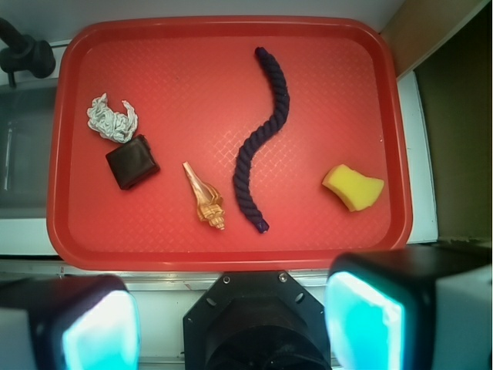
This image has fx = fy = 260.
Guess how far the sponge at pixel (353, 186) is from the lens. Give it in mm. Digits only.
264
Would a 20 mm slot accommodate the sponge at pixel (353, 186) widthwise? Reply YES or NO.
NO
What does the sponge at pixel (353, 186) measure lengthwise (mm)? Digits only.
59
